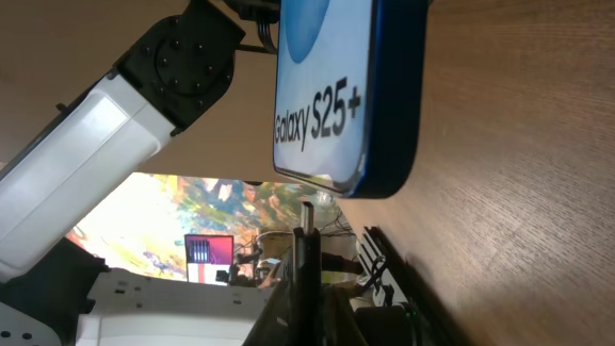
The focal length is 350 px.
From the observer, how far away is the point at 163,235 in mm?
2464

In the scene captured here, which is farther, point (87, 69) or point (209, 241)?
point (209, 241)

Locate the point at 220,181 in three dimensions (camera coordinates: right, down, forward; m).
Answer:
(-0.618, 0.060, 2.468)

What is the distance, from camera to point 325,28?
6.5 centimetres

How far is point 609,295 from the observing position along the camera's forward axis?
22.0 centimetres

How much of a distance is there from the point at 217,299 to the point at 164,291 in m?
0.05

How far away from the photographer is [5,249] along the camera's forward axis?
10.05 inches

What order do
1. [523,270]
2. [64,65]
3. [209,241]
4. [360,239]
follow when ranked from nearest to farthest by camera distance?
[523,270]
[360,239]
[64,65]
[209,241]

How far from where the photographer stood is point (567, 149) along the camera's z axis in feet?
0.83

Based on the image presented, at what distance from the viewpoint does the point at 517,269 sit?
292 mm

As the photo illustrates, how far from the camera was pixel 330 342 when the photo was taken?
0.203 ft

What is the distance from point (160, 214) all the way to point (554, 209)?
2494mm

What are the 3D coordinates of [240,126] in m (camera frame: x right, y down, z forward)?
(-0.158, -0.111, 0.822)

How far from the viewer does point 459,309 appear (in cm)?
36.2

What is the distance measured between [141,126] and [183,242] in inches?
96.17

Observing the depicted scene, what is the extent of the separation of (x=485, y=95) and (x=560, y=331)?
0.704 ft

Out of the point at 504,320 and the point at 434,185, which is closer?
the point at 504,320

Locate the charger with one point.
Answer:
(307, 221)
